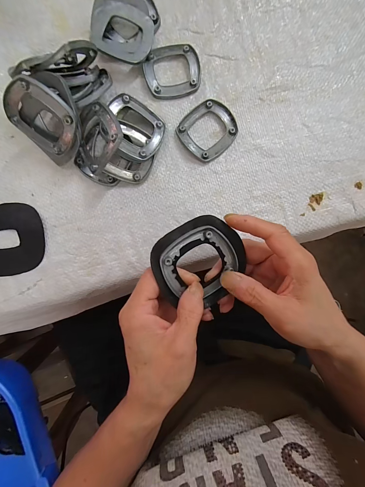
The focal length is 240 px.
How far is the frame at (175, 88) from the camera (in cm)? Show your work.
Endpoints: (143, 72), (201, 72)
Actual size: about 6.4 cm
Size in the image = 201 - 143 = 58 px
Depth = focal length * actual size / size in the image = 240 * 6.4 / 58 = 26.5 cm
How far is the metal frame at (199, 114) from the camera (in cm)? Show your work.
Endpoints: (187, 150), (228, 109)
Actual size: about 6.4 cm
Size in the image = sqrt((228 - 187)^2 + (150 - 109)^2) = 58 px
Depth = focal length * actual size / size in the image = 240 * 6.4 / 58 = 26.5 cm
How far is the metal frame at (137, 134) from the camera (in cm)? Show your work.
Endpoints: (130, 95), (130, 160)
Actual size: about 6.7 cm
Size in the image = 160 - 95 = 65 px
Depth = focal length * actual size / size in the image = 240 * 6.7 / 65 = 24.7 cm
